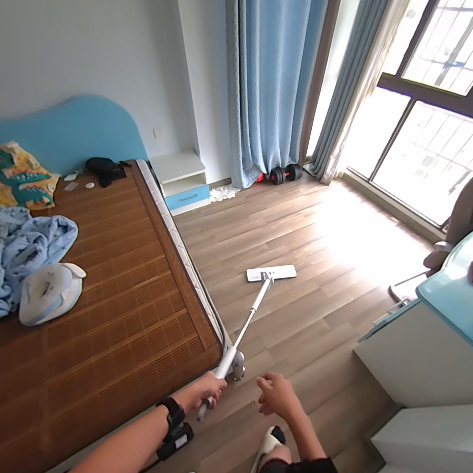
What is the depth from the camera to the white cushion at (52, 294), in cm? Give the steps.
Edges: (21, 293), (81, 293)
Physical size parallel to the image plane ≈ 29.5 cm
Size in the image = 81 − 21 = 60 px
Focal length ≈ 220 px
Depth = focal length × physical size / size in the image = 220 × 29.5 / 60 = 108.2 cm
